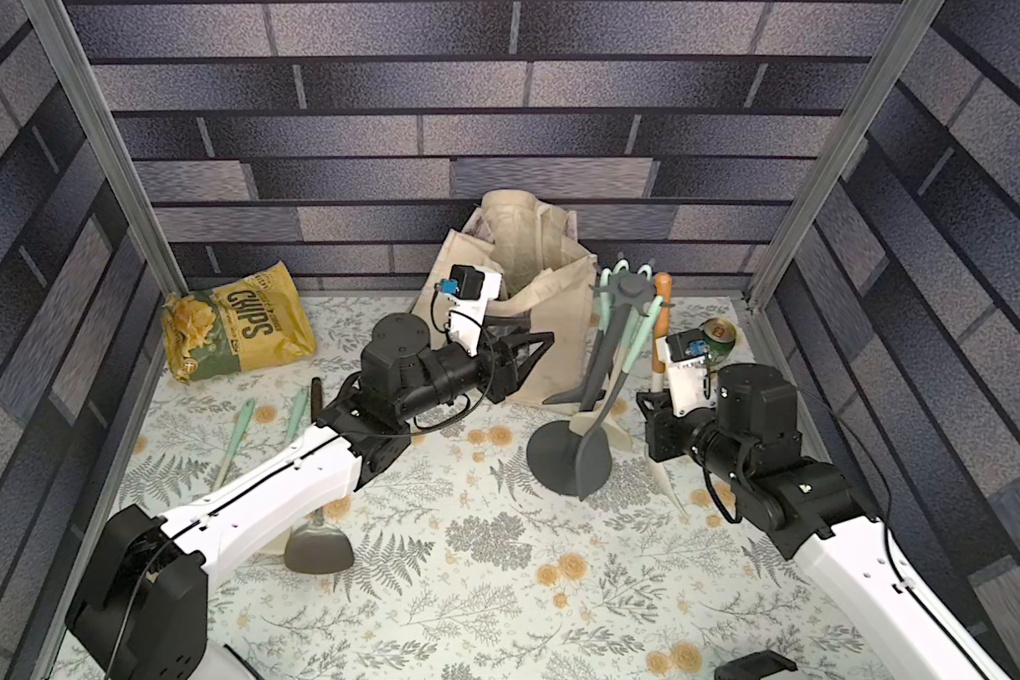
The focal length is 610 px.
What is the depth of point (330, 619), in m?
0.84
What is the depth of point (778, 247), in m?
1.15
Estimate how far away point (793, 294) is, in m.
1.17
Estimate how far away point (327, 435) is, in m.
0.58
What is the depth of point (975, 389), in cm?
76.0
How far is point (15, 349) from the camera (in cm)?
79.5
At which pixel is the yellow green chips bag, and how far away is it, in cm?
(261, 318), 109.7 cm
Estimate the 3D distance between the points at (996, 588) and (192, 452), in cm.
112.5
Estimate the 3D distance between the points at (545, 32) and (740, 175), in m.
0.45
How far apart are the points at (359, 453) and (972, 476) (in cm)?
77.7
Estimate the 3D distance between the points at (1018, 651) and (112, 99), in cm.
142.4
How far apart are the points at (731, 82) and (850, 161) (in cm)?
25.2
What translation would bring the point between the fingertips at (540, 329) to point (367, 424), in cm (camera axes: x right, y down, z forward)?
-19.2, 9.8, -10.9
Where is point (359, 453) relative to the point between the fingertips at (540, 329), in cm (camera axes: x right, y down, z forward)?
-19.6, 12.2, -14.2
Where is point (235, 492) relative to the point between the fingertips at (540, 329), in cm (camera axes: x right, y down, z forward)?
-29.0, 14.2, -21.3
